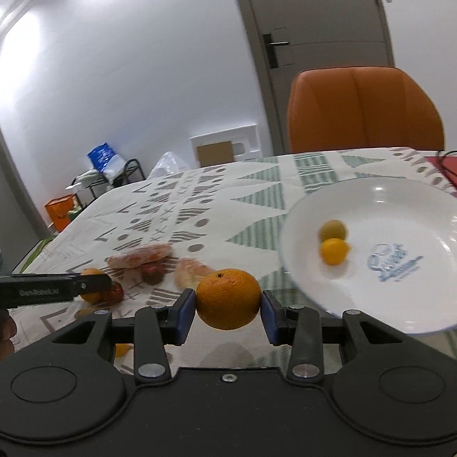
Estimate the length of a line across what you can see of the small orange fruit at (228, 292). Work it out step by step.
Actual span: about 3.2 cm
Edges: (228, 269), (228, 329)
Apparent span = 329 - 269 = 60 px
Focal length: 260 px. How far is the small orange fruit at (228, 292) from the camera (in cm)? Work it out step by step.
Distance = focal length * actual span / apparent span = 260 * 3.2 / 60 = 13.9 cm
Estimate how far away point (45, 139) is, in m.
1.87
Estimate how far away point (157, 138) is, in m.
1.75
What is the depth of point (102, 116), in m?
1.70
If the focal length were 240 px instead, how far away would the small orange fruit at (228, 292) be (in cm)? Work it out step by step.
Distance = focal length * actual span / apparent span = 240 * 3.2 / 60 = 12.8 cm
